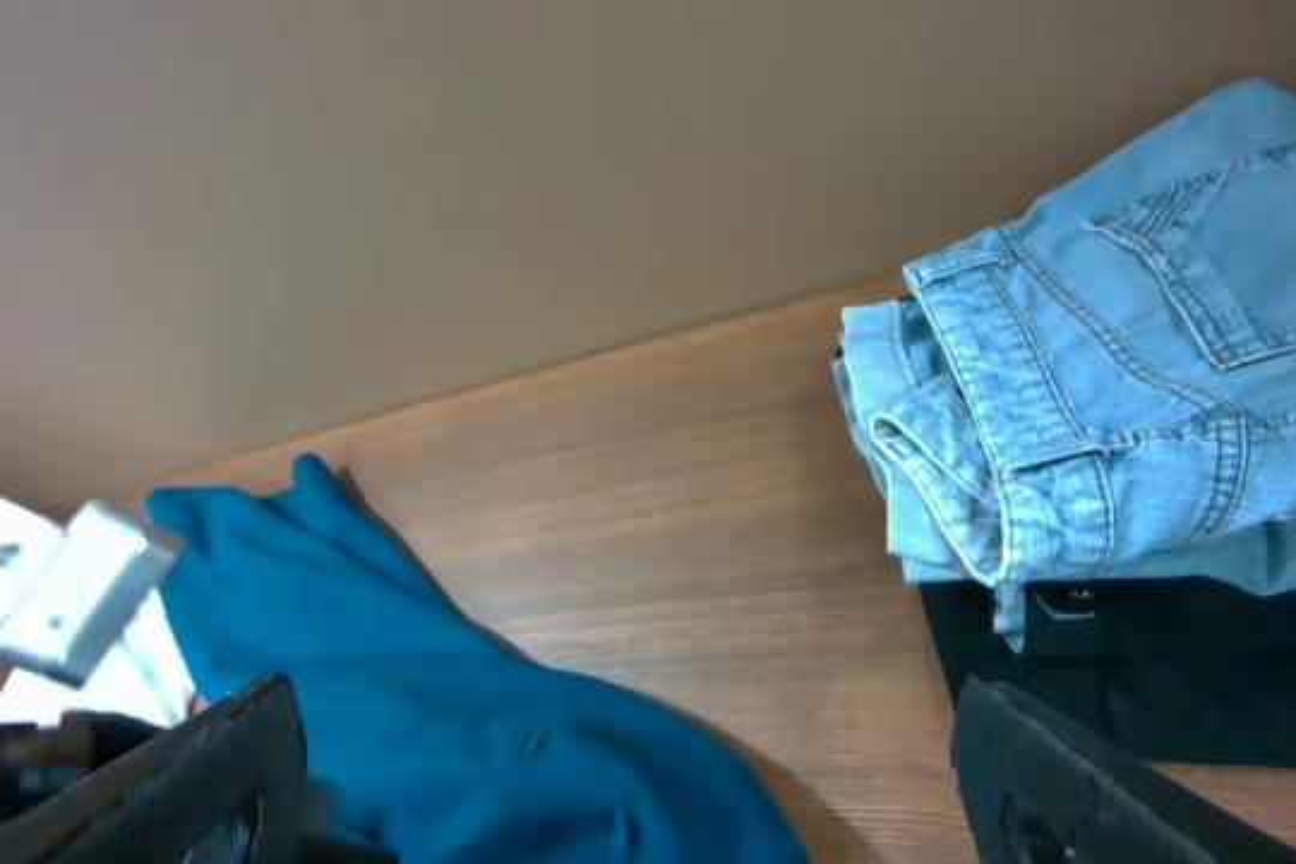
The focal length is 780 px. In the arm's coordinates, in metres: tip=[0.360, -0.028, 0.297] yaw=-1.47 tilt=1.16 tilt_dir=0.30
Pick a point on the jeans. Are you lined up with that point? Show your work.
Jeans: pixel (1158, 339)
Going straight down, the gripper lands: below the image
Offset right in the image ≈ 0.149 m
Offset up in the image ≈ 0.225 m
Image right, in the arm's axes = (cos(yaw), sin(yaw)) = (cos(-1.47), sin(-1.47)) = (0.101, -0.995)
Image up, in the arm's axes = (-sin(yaw), cos(yaw)) = (0.995, 0.101)
Move = offset right × image right + offset up × image up = 0.149 × (0.101, -0.995) + 0.225 × (0.995, 0.101) = (0.239, -0.126) m
Target = tip + move = (0.360, -0.028) + (0.239, -0.126) = (0.599, -0.154) m
Length of the move = √(0.239² + (-0.126)²) = 0.270 m
Lined up (within 0.02 m)? 0.270 ≥ 0.02, so no
